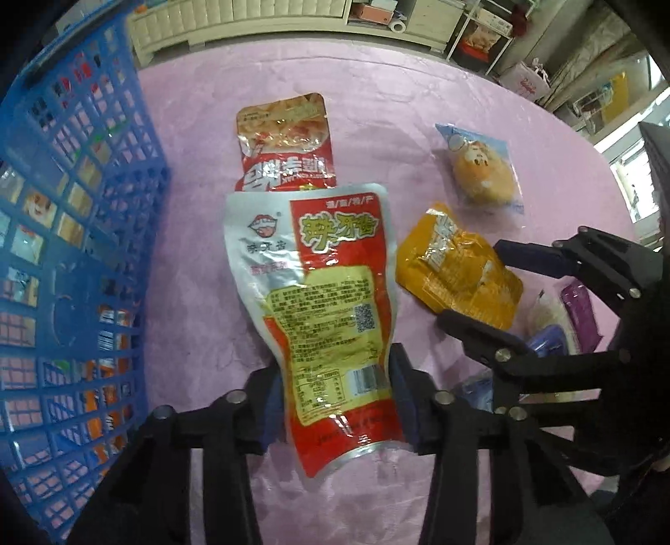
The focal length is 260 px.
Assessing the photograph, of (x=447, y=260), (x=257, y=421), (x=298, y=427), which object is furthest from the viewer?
(x=447, y=260)

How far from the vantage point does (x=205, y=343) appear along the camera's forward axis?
11.5 centimetres

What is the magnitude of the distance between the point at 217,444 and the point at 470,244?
158 mm

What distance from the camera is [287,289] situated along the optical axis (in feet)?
0.34

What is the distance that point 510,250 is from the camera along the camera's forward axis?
13.5 cm

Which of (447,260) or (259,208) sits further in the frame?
(447,260)

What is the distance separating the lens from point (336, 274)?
108 mm

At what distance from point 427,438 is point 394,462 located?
7.1 cm

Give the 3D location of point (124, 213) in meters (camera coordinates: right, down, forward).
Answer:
(-0.105, -0.033, 0.089)

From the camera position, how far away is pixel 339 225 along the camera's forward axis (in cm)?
11.0

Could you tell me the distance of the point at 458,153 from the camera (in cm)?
14.2

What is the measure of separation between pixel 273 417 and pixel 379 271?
7.5 cm

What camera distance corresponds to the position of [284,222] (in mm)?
104

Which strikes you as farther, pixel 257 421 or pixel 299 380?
pixel 299 380

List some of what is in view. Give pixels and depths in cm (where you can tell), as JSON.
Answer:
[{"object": "red noodle-print pouch", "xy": [285, 138], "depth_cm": 14.1}, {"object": "blue basket", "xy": [71, 252]}]

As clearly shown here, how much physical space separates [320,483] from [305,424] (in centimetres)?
4.5

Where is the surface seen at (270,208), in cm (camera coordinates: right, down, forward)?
(-2.9, -3.1, 10.3)

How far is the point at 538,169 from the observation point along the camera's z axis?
0.19m
